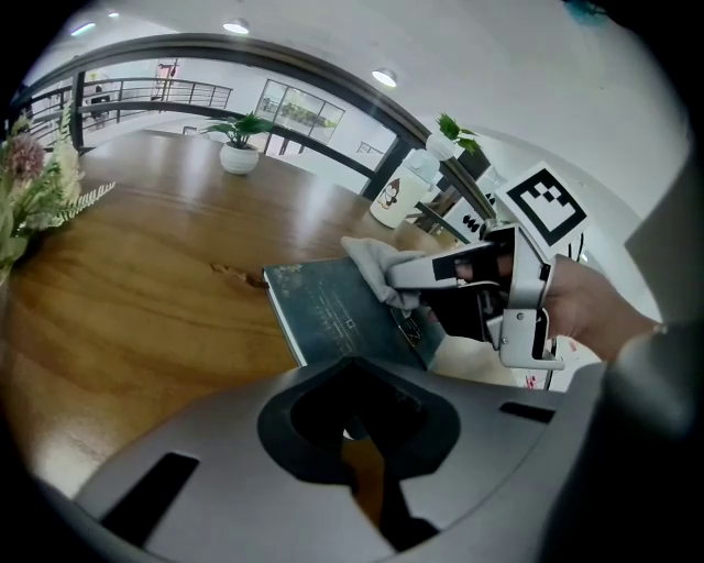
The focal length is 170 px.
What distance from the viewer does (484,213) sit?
0.687 m

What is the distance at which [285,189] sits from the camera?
0.250 m

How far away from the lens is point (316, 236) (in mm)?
208

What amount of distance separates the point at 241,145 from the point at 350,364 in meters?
0.316

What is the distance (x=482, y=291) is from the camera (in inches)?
4.81

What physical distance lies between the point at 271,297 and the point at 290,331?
0.033 metres

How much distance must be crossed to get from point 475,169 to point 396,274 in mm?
4529

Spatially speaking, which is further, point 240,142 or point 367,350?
point 240,142

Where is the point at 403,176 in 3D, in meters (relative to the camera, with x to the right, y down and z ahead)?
(0.107, -0.209, 0.299)

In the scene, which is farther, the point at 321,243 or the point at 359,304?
the point at 321,243

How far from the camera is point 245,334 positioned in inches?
3.87

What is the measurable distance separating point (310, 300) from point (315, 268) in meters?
0.035

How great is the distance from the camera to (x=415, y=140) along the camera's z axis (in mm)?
425

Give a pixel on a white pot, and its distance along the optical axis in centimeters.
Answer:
(240, 148), 18.4 centimeters

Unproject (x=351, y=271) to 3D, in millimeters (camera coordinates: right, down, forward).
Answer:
(1, -8, 174)

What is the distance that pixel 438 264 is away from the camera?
0.131 meters

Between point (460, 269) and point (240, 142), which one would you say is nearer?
point (460, 269)

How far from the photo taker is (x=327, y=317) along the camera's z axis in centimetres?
12.5
